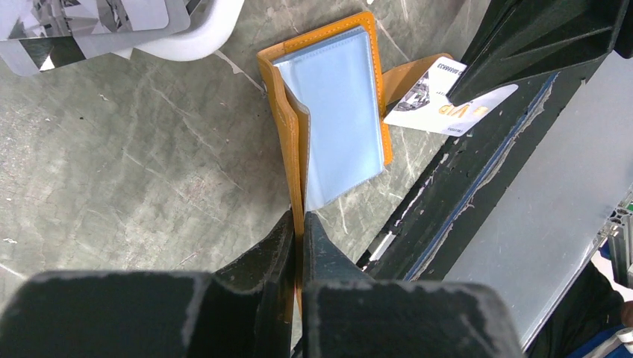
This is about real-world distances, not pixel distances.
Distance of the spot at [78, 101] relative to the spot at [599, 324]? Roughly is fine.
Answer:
Approx. 1166mm
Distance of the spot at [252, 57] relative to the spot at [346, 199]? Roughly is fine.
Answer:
Approx. 119mm
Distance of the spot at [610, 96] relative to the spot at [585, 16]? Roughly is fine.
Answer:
Approx. 341mm
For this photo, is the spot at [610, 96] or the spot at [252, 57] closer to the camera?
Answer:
The spot at [252, 57]
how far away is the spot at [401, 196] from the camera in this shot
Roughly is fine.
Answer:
Approx. 269mm
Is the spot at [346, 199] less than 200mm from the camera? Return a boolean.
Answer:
False
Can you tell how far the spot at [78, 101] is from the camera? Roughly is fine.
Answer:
Approx. 137mm
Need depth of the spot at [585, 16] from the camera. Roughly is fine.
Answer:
Approx. 159mm
